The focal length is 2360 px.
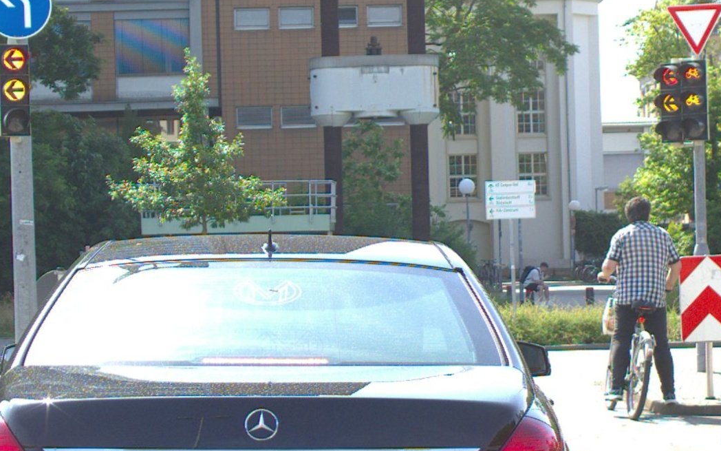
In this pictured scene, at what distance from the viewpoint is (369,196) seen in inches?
2800

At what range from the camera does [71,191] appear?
61.8 meters

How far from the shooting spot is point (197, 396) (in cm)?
606

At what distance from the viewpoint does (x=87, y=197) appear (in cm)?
6176

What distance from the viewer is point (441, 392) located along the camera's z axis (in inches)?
240

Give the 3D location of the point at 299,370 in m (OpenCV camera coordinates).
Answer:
(-0.17, 0.39, 6.44)

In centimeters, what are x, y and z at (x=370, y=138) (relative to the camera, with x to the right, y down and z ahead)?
(32, -273, 7438)

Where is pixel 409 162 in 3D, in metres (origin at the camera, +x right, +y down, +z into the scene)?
(1.58, -2.01, 75.76)

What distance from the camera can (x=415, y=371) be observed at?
657cm

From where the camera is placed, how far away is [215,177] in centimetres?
4825

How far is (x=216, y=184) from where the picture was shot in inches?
1896

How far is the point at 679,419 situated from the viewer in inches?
782
